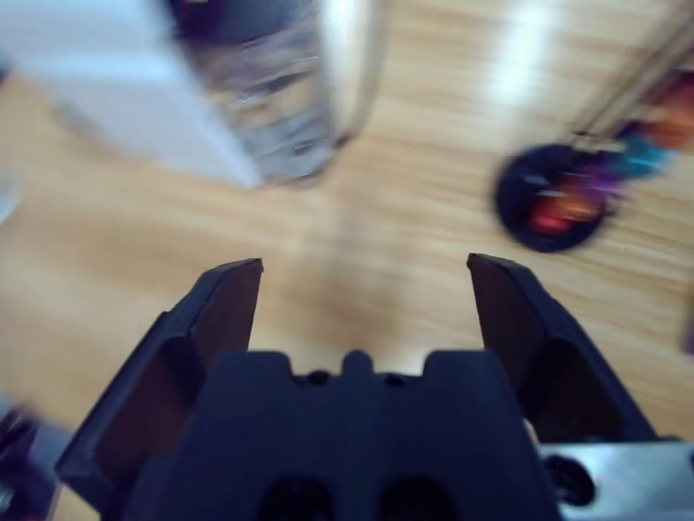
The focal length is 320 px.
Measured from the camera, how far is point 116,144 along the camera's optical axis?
354 mm

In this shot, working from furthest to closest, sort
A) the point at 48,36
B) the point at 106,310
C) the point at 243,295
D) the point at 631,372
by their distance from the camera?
the point at 106,310, the point at 631,372, the point at 48,36, the point at 243,295

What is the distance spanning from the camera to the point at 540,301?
8.4 centimetres

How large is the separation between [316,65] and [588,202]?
0.702 feet

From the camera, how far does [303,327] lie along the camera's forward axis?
0.989 ft

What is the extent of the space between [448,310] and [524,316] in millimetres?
215

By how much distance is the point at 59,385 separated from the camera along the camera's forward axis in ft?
1.001

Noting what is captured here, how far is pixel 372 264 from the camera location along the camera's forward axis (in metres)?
0.308

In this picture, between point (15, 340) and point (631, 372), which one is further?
point (15, 340)

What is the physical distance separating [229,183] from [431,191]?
0.207m

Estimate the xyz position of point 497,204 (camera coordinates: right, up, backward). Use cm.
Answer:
(13.4, 6.8, -30.7)

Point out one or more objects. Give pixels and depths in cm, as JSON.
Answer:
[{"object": "white coffee machine", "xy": [131, 76], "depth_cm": 19.6}, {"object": "capsule rack", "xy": [564, 195], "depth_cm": 23.6}]

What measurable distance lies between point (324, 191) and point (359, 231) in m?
0.056

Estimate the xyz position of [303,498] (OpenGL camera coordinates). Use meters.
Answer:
(-0.007, -0.030, -0.043)

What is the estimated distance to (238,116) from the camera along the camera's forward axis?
0.230m

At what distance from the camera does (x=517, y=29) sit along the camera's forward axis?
1.142ft

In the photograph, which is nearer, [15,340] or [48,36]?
[48,36]

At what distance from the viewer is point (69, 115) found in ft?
1.213
